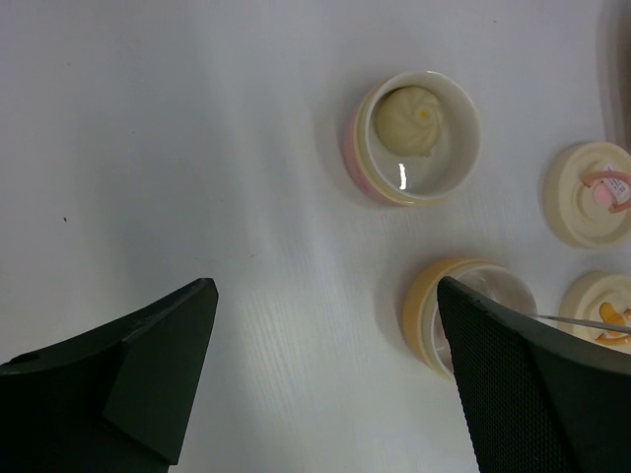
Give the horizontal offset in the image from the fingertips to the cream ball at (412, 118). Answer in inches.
2.9 inches right.
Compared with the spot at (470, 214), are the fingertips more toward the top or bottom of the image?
Bottom.
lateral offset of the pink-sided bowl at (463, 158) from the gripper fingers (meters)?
0.126 meters right.
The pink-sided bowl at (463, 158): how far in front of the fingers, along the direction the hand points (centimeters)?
19.6 centimeters.
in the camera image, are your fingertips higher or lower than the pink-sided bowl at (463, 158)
Lower.
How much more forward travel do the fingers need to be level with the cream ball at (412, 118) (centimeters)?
20.2 centimeters.
